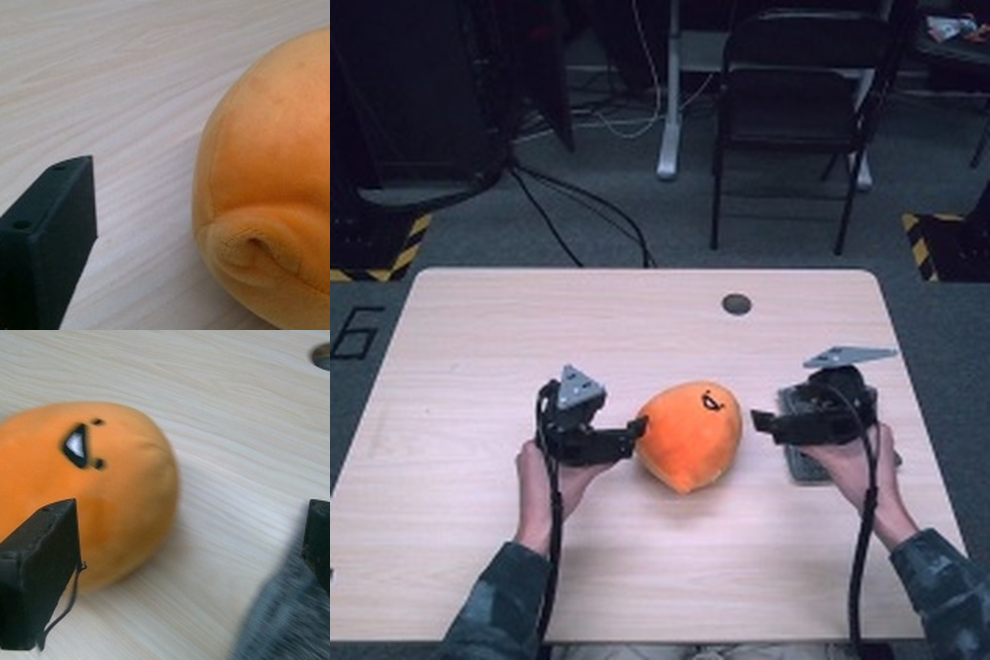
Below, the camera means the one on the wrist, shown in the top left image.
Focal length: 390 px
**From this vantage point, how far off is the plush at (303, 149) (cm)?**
11.9 cm

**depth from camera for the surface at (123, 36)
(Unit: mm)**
318 mm

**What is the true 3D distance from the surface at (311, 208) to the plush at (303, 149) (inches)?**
0.8 in

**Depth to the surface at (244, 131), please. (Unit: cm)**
13.8 cm

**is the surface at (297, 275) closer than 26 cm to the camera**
yes

